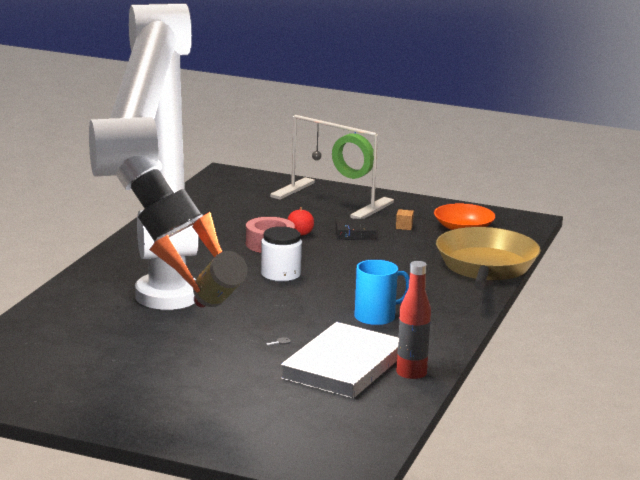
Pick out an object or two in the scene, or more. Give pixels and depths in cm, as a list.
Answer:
- pan (487, 253): 364.5 cm
- bowl (463, 216): 385.2 cm

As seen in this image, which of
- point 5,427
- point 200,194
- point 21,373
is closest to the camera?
point 5,427

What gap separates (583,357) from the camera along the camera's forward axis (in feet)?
17.347

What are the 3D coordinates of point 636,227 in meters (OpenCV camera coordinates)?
(1.319, -0.052, 6.468)

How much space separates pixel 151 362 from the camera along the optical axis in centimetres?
305.9

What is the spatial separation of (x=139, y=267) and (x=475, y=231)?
2.631ft

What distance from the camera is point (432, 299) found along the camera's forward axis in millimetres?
3394

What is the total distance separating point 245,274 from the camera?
9.054 ft

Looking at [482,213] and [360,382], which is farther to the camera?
[482,213]

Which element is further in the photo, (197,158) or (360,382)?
(197,158)

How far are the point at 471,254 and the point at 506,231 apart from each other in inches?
4.32

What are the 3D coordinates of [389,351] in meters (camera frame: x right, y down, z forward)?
(0.138, 0.221, 3.071)

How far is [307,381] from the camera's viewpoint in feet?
9.800

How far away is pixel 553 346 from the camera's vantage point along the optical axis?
5.361 metres

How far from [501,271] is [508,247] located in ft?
0.625

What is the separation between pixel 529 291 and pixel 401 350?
9.343 feet

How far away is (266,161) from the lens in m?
7.095

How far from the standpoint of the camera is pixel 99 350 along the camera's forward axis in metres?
3.101
